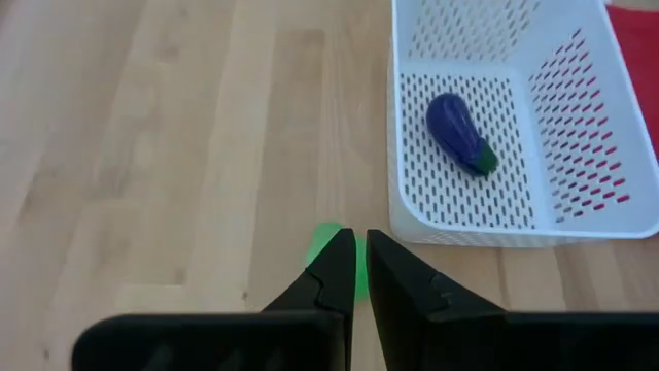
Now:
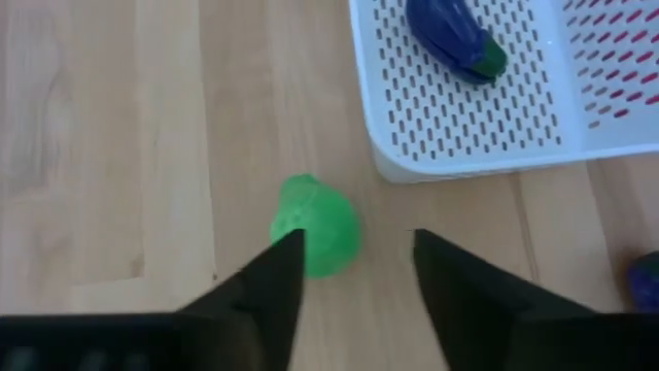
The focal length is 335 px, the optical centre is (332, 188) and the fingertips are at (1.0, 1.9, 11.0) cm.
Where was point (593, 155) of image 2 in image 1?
[560, 233]
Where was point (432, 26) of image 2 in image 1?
[445, 128]
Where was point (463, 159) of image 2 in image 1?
[460, 226]
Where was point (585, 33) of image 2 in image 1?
[555, 153]
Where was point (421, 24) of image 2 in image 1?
[437, 126]
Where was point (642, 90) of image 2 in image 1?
[592, 198]
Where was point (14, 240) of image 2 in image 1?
[85, 236]
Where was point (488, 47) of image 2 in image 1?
[484, 150]
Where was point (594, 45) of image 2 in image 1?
[561, 162]
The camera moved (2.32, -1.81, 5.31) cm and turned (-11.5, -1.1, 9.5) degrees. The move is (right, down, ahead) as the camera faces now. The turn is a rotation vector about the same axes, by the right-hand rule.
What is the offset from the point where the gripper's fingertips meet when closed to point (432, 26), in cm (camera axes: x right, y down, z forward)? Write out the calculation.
Match in image 1: (445, 128)
Lens distortion: small, but the parallax is too slight for a reliable depth
Depth ≈ 19.1 cm
Right of the camera ≈ 5.8 cm
Down from the camera ≈ -9.4 cm
From the fingertips = (right, down, depth) - fingertips = (5.8, -9.4, 19.1) - (1.0, 1.9, 11.0) = (4.8, -11.3, 8.1) cm
Would closing now pinch that exact spot? no
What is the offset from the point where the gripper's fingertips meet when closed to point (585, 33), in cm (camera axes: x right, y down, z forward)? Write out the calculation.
Match in image 1: (555, 153)
Lens distortion: small
Corrected for the turn = (555, 153) rotated by (11.5, 1.1, -9.5) degrees = (562, 42)
Disparity in x = 562 - 585 = -23 px
Pixels from centre = 562 - 332 = 230 px
Depth = (focal length * move right - pixels from centre * move ahead) / disparity = (335 * 2.32 - 230 * 5.31) / (-23) = (777.2 - 1221.3) / (-23) = -444.1 / (-23) = 19.3 cm
Right of the camera ≈ 14.8 cm
Down from the camera ≈ -9.1 cm
From the fingertips = (right, down, depth) - fingertips = (14.8, -9.1, 19.3) - (1.0, 1.9, 11.0) = (13.8, -11.0, 8.3) cm
Would closing now pinch that exact spot? no
